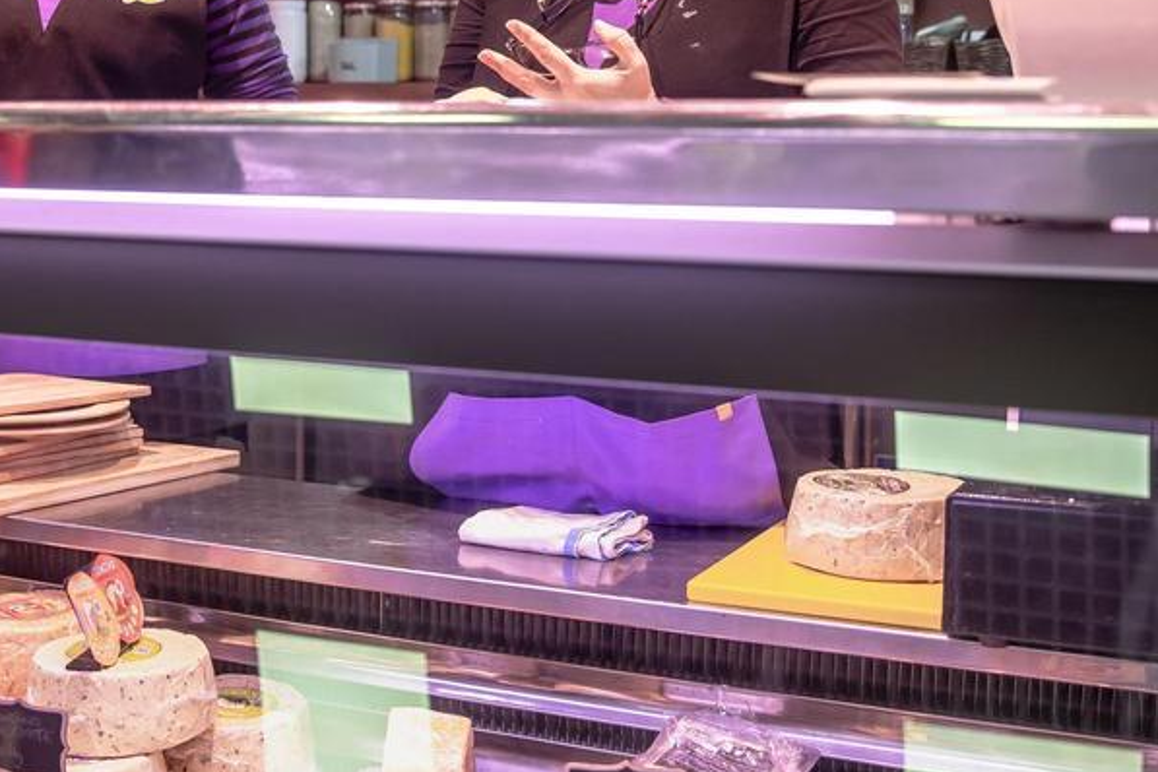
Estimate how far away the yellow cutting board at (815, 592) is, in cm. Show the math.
Endpoints: (686, 582), (943, 615)
Physical size ≈ 18.8 cm
Size in the image = √((943 - 686)² + (615 - 582)²) = 259 px
Focal length ≈ 1770 px
Distance = focal length · physical size / size in the image = 1770 · 18.8 / 259 = 128.5 cm
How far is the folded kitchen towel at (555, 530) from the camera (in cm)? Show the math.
Endpoints: (457, 528), (654, 537)
Physical size ≈ 15.9 cm
Size in the image = √((654 - 457)² + (537 - 528)²) = 197 px
Distance = focal length · physical size / size in the image = 1770 · 15.9 / 197 = 142.9 cm
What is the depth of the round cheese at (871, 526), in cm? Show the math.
Endpoints: (782, 526), (946, 526)
Physical size ≈ 12.4 cm
Size in the image = 946 - 782 = 164 px
Distance = focal length · physical size / size in the image = 1770 · 12.4 / 164 = 133.8 cm
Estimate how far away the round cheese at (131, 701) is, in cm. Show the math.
Endpoints: (24, 701), (215, 684)
Physical size ≈ 16.1 cm
Size in the image = √((215 - 24)² + (701 - 684)²) = 192 px
Distance = focal length · physical size / size in the image = 1770 · 16.1 / 192 = 148.4 cm
